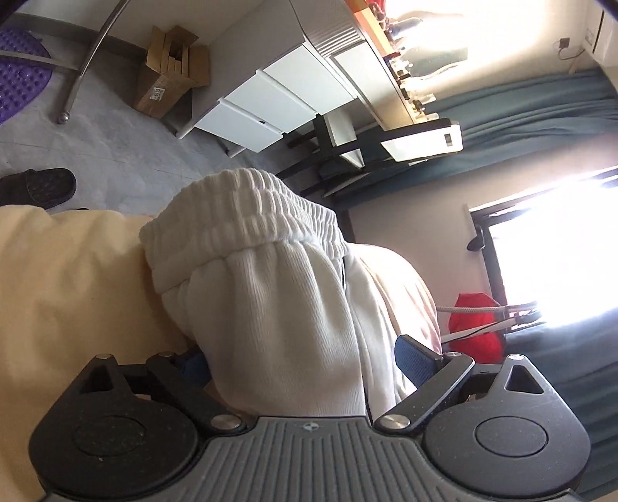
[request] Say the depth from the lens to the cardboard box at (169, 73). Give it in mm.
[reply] 705 millimeters.
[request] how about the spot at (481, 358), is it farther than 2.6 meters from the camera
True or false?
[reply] False.
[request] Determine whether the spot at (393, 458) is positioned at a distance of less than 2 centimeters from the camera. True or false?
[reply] False.
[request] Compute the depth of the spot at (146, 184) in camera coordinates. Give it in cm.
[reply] 81.7 centimeters.
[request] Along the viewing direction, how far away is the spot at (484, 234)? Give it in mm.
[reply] 1607 millimeters.
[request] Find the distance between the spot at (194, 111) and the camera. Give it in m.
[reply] 0.889 meters.
